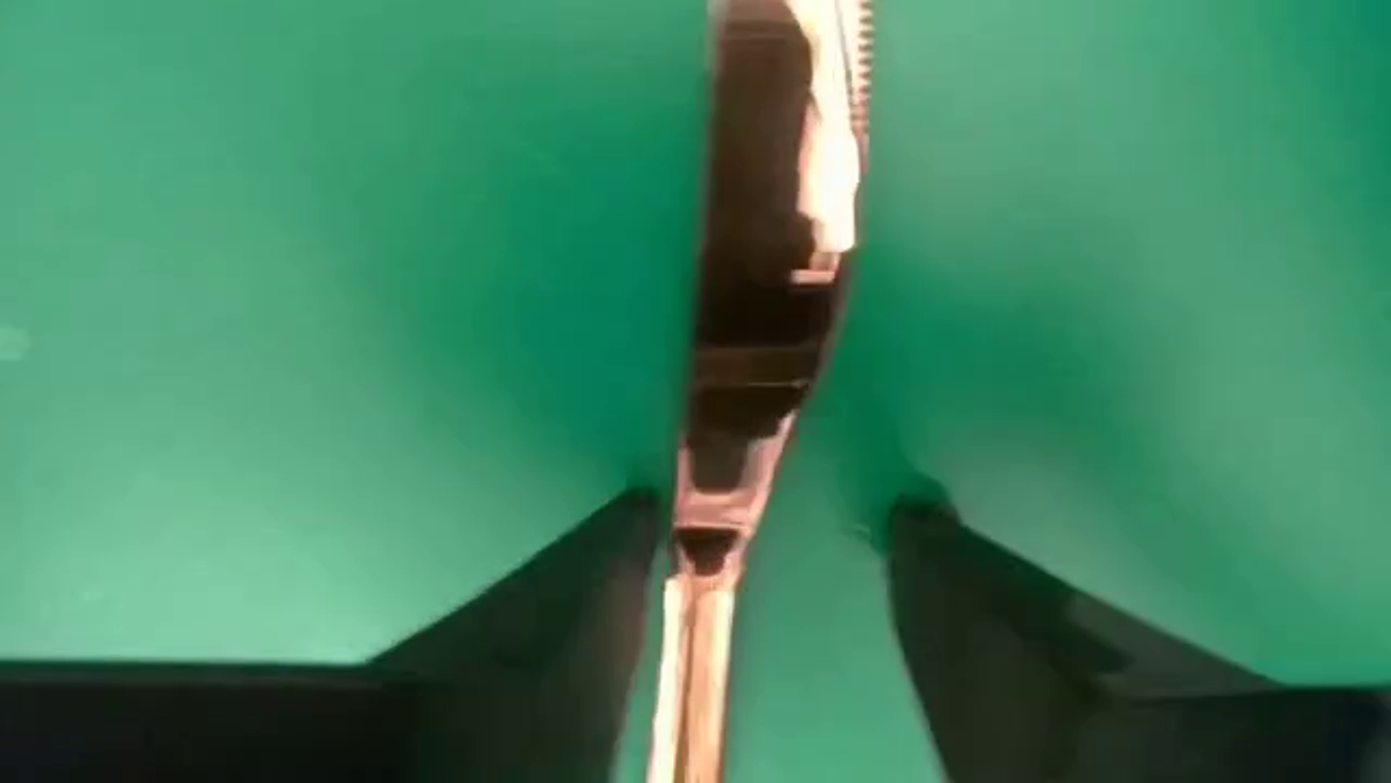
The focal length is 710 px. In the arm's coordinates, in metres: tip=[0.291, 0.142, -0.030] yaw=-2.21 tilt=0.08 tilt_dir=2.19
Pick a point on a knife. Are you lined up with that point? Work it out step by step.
Knife: pixel (748, 305)
Going straight down, the gripper lands at: (767, 513)
Error right in the image ≈ -0.004 m
Error up in the image ≈ 0.033 m
Image right, in the arm's axes = (cos(yaw), sin(yaw)) = (cos(-2.21), sin(-2.21)) = (-0.597, -0.803)
Image up, in the arm's axes = (-sin(yaw), cos(yaw)) = (0.803, -0.597)
Move = error right · image right + error up · image up = -0.004 · (-0.597, -0.803) + 0.033 · (0.803, -0.597) = (0.029, -0.016) m
New position = tip + move = (0.291, 0.142) + (0.029, -0.016) = (0.320, 0.126) m
Length of the move = √(0.029² + (-0.016)²) = 0.033 m
Lined up (within 0.02 m)? 0.033 ≥ 0.02, so no
